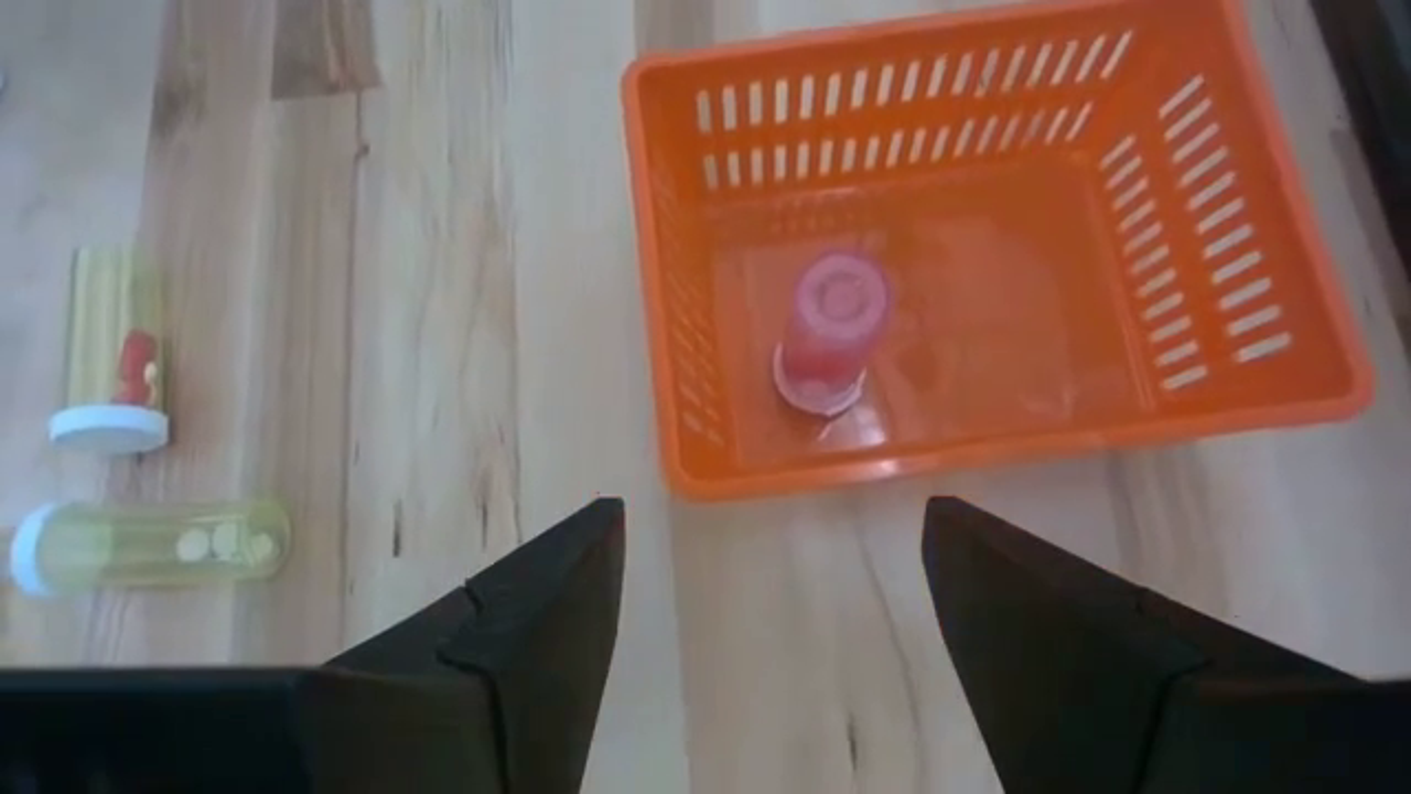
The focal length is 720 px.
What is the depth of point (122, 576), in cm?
21.1
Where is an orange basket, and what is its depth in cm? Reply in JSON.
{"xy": [1030, 151], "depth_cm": 22.1}
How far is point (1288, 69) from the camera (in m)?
0.232
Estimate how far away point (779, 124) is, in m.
0.201
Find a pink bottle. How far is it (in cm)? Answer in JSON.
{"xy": [841, 312], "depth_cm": 15.5}
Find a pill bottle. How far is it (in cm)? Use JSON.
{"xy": [84, 548], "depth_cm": 19.9}
